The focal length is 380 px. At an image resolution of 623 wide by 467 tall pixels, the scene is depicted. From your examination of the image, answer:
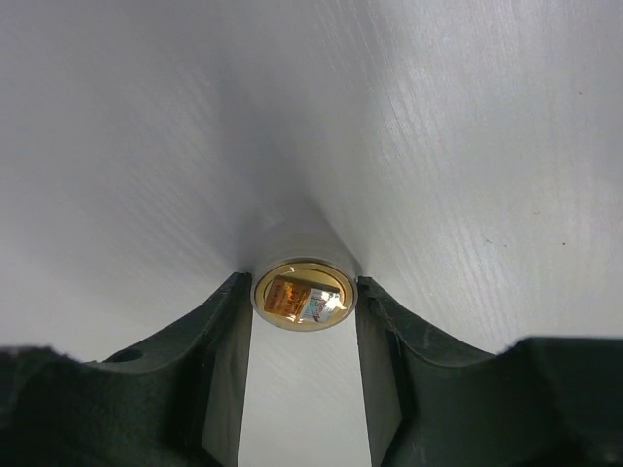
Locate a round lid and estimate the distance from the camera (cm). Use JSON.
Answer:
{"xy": [304, 297], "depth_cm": 13.7}

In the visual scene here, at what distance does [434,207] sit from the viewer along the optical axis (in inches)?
5.16

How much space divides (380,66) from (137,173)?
8.0cm

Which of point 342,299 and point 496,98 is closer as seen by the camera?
point 496,98

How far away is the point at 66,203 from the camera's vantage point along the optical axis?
0.420ft

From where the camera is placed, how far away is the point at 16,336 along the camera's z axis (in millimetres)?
173

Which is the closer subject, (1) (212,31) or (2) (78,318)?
(1) (212,31)

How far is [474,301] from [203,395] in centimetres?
12.7

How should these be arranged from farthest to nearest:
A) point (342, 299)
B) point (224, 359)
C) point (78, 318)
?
point (78, 318)
point (342, 299)
point (224, 359)

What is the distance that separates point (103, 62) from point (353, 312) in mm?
125

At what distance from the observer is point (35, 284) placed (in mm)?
152

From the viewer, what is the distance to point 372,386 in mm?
102

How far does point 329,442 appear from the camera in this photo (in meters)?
0.248

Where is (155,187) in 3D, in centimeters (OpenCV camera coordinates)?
(-5.1, -1.6, 12.5)

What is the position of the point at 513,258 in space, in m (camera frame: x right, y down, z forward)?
(0.077, 0.009, 0.146)

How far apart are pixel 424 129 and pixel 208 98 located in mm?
63

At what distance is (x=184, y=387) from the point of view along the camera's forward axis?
0.196 feet

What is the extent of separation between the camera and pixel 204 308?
0.103m
